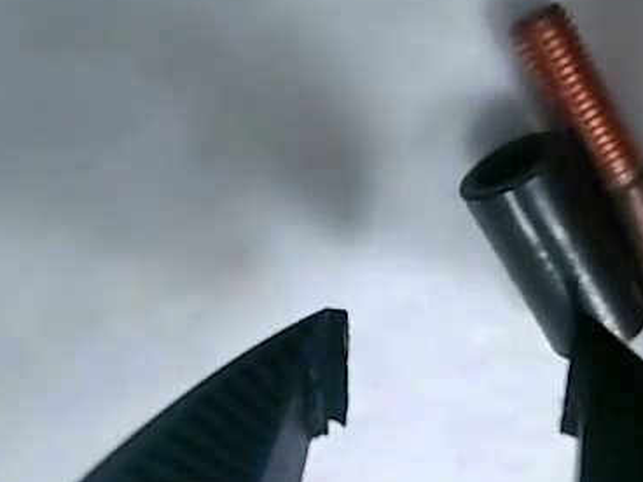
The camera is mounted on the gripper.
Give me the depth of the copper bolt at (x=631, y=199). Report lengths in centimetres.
12.5 cm
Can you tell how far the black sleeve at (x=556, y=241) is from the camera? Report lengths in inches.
4.8 in
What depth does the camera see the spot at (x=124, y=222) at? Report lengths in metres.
0.138 m
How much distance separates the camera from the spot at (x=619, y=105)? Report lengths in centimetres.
12.8 cm
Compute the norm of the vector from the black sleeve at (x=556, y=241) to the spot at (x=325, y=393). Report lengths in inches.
1.7 in
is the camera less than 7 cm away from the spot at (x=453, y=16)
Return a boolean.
false
